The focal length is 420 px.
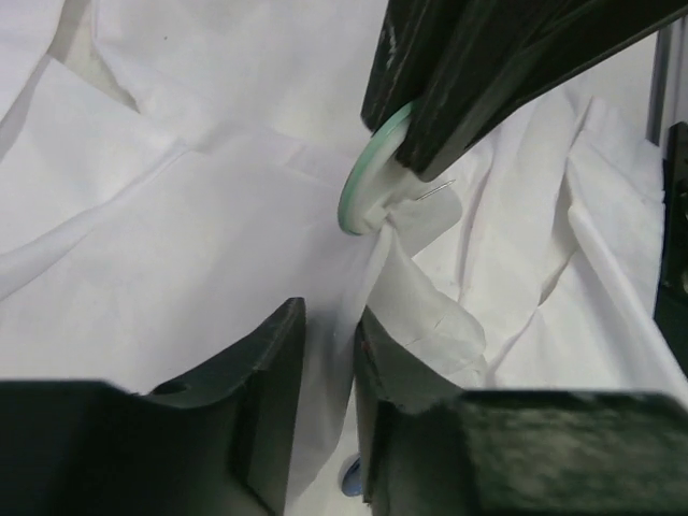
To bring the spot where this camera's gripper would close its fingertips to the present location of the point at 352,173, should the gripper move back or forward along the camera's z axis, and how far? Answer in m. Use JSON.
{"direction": "back", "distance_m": 0.052}

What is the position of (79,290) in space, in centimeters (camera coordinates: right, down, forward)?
(-12.3, 1.3, 19.6)

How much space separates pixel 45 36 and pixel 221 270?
15.6 cm

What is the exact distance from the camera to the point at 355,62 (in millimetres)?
289

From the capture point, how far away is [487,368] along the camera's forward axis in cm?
28.1

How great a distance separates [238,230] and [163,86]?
0.10 meters

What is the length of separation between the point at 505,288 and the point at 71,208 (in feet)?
0.90

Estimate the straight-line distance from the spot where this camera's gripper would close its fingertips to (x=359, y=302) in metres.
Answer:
0.02

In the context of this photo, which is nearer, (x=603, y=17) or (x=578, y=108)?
(x=603, y=17)

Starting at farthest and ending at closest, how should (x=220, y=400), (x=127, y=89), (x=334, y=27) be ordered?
(x=334, y=27) → (x=127, y=89) → (x=220, y=400)

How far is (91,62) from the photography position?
0.23 metres

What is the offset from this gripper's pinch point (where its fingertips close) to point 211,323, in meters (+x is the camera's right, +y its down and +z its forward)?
(-0.063, 0.014, 0.069)

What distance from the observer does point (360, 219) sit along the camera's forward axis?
10.8 cm

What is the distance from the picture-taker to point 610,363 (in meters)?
0.33

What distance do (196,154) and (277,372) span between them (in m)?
0.17

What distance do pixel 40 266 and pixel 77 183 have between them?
0.147ft

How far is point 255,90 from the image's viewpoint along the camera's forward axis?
26.7cm

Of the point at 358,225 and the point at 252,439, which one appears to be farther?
the point at 358,225

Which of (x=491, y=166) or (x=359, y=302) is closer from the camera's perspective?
(x=359, y=302)

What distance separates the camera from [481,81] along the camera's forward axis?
74 mm

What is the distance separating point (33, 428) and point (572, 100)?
0.46m

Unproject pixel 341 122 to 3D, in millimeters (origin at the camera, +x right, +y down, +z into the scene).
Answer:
(0, -89, 266)

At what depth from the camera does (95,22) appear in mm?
238

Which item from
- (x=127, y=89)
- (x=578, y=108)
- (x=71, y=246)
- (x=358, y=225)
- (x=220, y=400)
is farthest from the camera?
(x=578, y=108)

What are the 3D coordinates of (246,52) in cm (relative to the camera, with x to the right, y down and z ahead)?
(-6.1, -13.5, 27.0)

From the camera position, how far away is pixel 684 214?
387mm

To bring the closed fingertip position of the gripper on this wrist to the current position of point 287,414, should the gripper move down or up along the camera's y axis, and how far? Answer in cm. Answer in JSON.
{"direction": "down", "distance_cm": 2.6}
